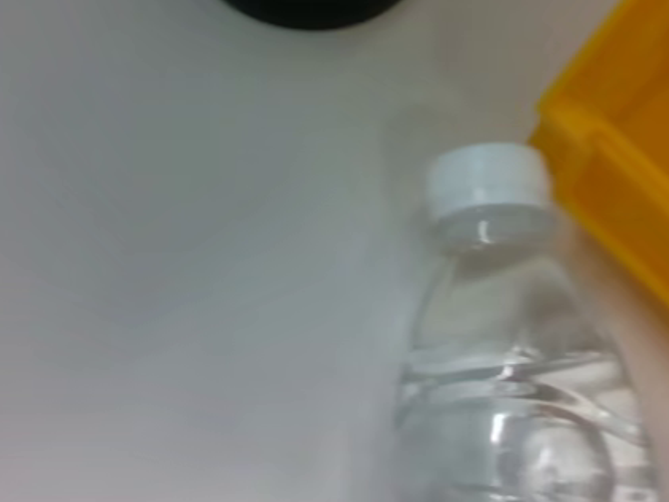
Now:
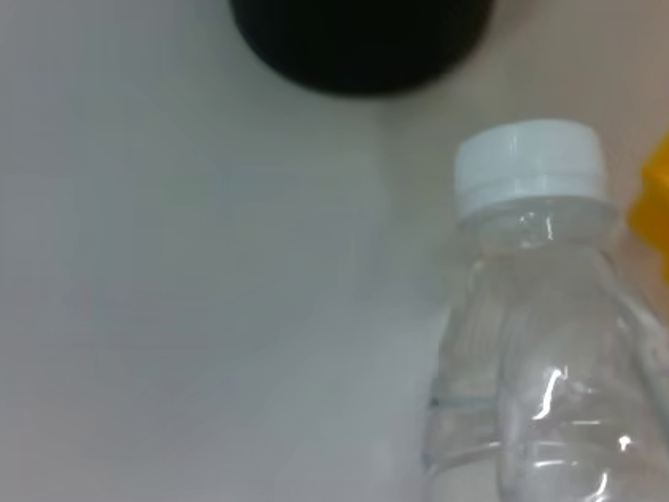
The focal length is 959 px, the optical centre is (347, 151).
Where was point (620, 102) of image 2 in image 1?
[535, 46]
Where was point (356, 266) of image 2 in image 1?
[295, 180]
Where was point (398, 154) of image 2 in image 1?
[336, 83]
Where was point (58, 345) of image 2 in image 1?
[26, 238]
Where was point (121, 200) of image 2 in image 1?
[85, 113]
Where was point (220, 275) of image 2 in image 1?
[173, 183]
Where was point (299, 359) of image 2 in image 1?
[241, 258]
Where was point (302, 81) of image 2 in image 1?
[253, 13]
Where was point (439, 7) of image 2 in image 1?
out of view
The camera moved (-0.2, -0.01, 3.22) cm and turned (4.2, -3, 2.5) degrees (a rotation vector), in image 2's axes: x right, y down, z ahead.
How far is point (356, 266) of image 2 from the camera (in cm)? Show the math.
Same point in image 1: (295, 180)
Lens distortion: small
Corrected for the turn = (295, 180) rotated by (-4.2, 3, -2.5) degrees = (348, 252)
Parallax in y = 252 - 266 = -14 px
Pixels from centre = 252 - 151 = 101 px
Depth = (focal length * move down - pixels from centre * move ahead) / parallax = (959 * (-0.01) - 101 * 3.22) / (-14) = (-9.59 - 325.22) / (-14) = -334.81 / (-14) = 23.9 cm
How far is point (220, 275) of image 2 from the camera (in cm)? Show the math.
Same point in image 1: (173, 183)
Lens distortion: small
Corrected for the turn = (173, 183) rotated by (-4.2, 3, -2.5) degrees = (227, 260)
Parallax in y = 260 - 275 = -15 px
Pixels from centre = 260 - 151 = 109 px
Depth = (focal length * move down - pixels from centre * move ahead) / parallax = (959 * (-0.01) - 109 * 3.22) / (-15) = (-9.59 - 350.98) / (-15) = -360.57 / (-15) = 24.0 cm
